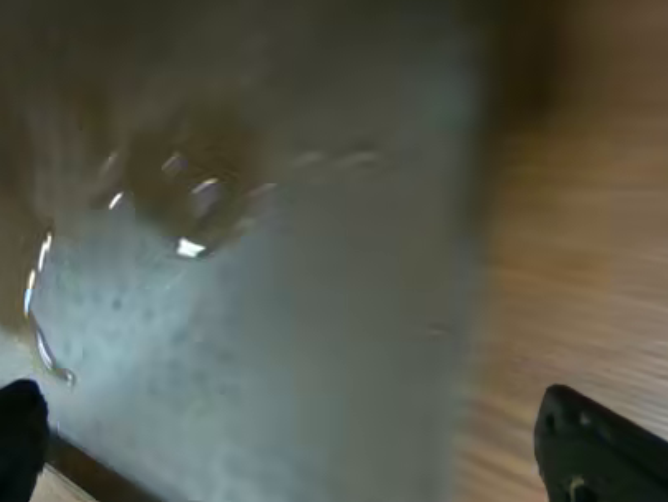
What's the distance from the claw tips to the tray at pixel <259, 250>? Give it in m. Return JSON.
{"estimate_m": 0.114}
